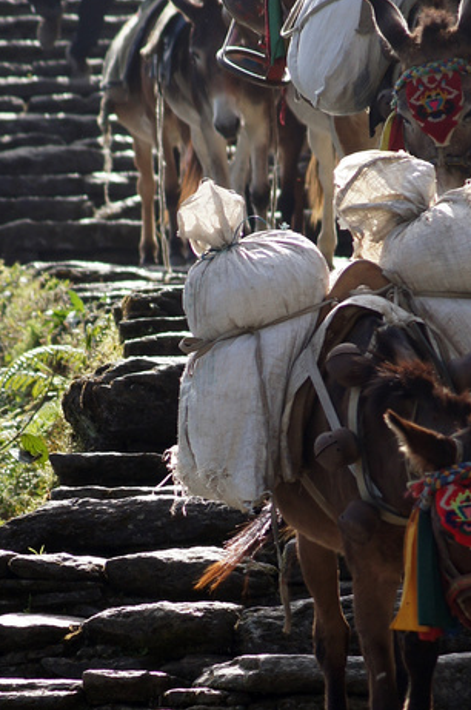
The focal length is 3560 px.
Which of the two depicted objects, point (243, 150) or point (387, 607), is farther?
point (243, 150)

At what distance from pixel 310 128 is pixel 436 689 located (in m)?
6.83

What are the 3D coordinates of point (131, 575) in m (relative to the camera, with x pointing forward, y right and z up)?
(15.18, -0.44, -0.94)

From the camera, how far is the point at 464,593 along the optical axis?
31.5 feet

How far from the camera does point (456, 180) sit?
15.3 metres

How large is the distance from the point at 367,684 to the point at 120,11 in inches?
1082

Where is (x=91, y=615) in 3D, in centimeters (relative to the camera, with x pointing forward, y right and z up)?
(1518, -61, -111)

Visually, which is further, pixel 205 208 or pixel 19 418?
pixel 19 418

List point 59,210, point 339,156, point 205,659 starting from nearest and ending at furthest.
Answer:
1. point 205,659
2. point 339,156
3. point 59,210

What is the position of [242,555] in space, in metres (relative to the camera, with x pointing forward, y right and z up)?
(12.92, 0.03, -0.73)

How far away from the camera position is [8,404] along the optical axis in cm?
2107

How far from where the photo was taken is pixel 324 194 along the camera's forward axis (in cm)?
1978

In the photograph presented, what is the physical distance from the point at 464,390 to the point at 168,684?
3.11m

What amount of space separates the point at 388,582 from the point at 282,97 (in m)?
10.6

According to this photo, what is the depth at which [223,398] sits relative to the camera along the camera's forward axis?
1184 centimetres

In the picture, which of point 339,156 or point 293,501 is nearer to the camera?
point 293,501

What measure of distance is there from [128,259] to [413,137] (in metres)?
15.0

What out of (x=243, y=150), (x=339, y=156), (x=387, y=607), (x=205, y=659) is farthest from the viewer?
(x=243, y=150)

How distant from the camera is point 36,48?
123ft

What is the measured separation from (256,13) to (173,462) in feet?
27.5

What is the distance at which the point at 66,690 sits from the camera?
1372 centimetres

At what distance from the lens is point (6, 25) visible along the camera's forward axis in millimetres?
38145

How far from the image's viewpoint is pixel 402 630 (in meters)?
10.2
